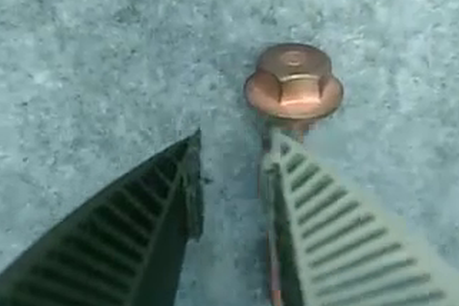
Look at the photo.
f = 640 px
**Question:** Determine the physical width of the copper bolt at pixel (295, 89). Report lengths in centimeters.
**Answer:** 1.8 centimeters or so.

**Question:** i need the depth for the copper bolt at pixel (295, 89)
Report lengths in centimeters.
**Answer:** 12.5 centimeters from the camera.

